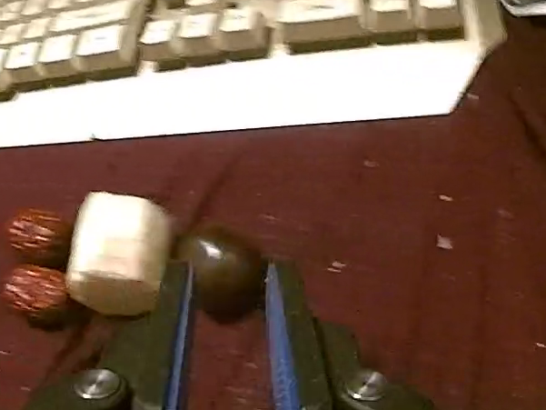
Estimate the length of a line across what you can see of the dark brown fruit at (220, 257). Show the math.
Real span ≈ 2.8 cm
Edges: (206, 226), (245, 314)
Apparent span = √((245 − 206)² + (314 − 226)²) = 96 px
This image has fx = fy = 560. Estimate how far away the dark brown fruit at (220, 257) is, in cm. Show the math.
Depth = focal length × real span / apparent span = 560 × 2.8 / 96 = 16.3 cm
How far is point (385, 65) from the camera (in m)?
0.200
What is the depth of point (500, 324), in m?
0.130
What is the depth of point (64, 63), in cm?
24.7
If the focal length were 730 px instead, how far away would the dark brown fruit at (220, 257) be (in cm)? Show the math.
Depth = focal length × real span / apparent span = 730 × 2.8 / 96 = 21.3 cm
